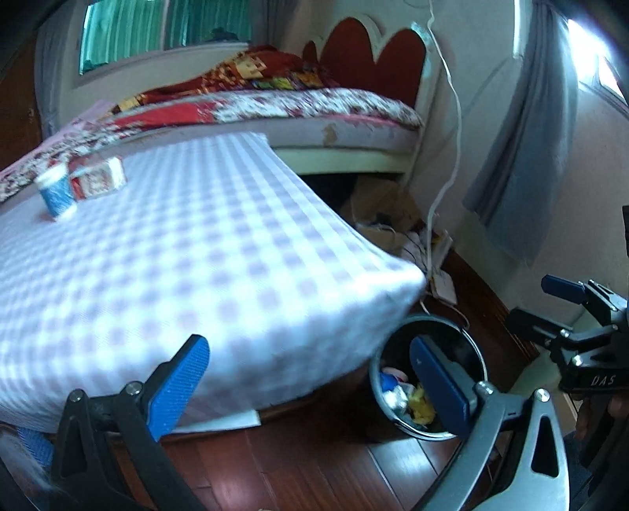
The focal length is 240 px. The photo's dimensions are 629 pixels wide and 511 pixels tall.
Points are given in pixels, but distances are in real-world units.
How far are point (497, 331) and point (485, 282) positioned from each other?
198 millimetres

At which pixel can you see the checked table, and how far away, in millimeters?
[205, 244], 205 millimeters

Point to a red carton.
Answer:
(98, 179)

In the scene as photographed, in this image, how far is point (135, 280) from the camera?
0.547 feet

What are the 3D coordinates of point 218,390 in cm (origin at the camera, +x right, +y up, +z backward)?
(-8.0, -11.0, -18.7)

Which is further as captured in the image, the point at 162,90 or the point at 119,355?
the point at 162,90

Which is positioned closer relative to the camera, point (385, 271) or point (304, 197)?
point (385, 271)

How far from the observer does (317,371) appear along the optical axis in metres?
0.266

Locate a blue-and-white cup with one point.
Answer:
[56, 191]

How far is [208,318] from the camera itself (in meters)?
0.151

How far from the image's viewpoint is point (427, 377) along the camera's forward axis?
8.6cm

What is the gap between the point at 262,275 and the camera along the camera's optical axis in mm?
182

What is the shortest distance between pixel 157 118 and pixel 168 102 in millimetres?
363

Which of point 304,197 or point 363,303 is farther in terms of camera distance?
point 304,197

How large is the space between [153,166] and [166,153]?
3.20 inches

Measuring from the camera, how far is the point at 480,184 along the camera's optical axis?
54.6cm

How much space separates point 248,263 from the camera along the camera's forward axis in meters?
0.190

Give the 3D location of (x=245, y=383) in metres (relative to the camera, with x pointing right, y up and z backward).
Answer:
(-0.057, -0.107, -0.200)

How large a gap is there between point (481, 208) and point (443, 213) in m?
0.294

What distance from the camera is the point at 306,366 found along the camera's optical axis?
0.756 feet
